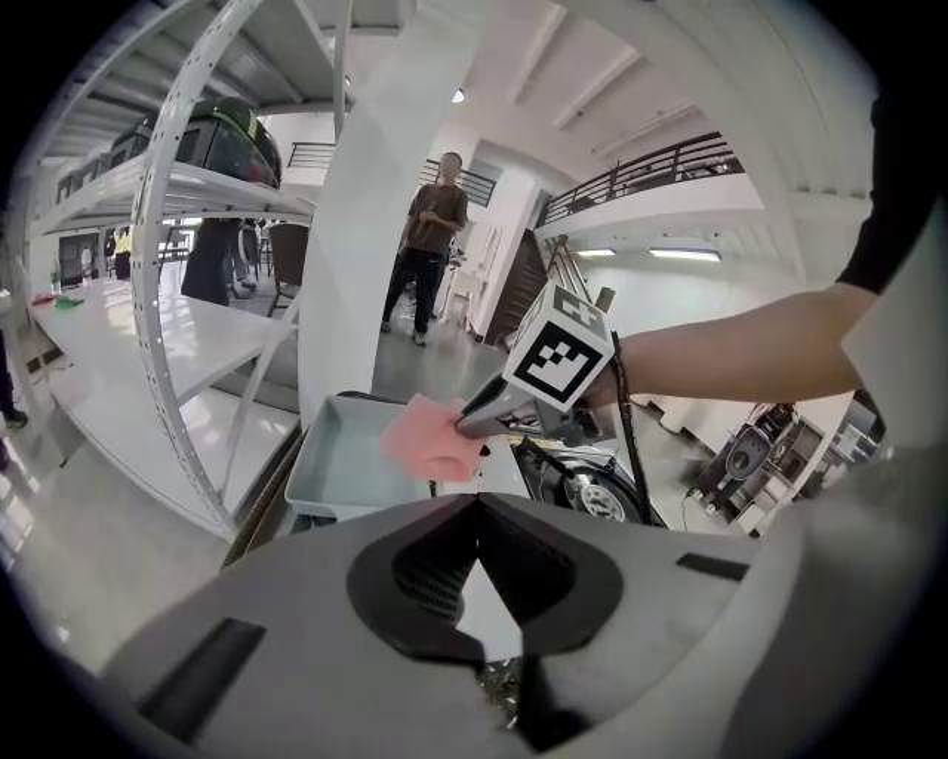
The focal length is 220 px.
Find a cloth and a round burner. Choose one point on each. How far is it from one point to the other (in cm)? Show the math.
Cloth: pixel (430, 441), depth ≈ 25.3 cm
Round burner: pixel (594, 495), depth ≈ 26.2 cm
Difference in the image plane ≈ 23.1 cm
Depth difference = 26.2 - 25.3 = 0.9 cm
Total distance = √(difference in the image plane² + depth difference²) = √(23.1² + 0.9²) = 23.1 cm
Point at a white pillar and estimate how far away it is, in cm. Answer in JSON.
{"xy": [399, 221], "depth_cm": 62.6}
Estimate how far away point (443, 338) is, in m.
2.520
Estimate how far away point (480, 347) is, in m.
2.620
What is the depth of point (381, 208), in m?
0.500
